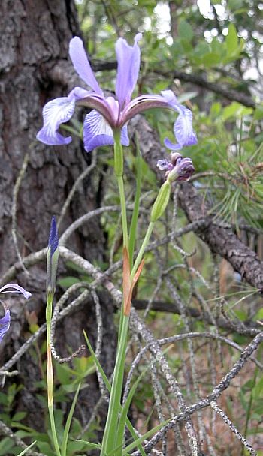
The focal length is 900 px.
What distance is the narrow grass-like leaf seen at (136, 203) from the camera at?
0.44 m
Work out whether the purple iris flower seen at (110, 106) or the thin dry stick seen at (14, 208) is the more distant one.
The thin dry stick
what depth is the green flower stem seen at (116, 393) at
0.42 m
